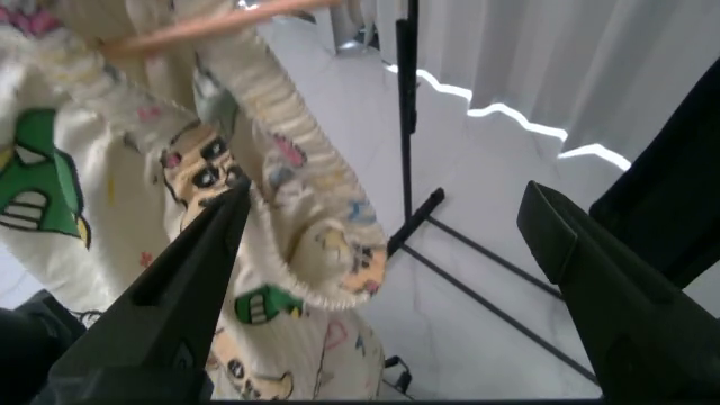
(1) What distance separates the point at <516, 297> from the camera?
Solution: Somewhere near 110.9 cm.
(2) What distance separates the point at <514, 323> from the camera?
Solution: Somewhere near 105.9 cm.
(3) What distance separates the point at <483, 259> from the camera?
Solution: Somewhere near 119.7 cm.
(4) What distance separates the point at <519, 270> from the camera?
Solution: Somewhere near 115.5 cm.
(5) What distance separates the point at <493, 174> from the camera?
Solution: Somewhere near 139.3 cm.
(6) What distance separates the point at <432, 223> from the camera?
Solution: Somewhere near 129.8 cm.
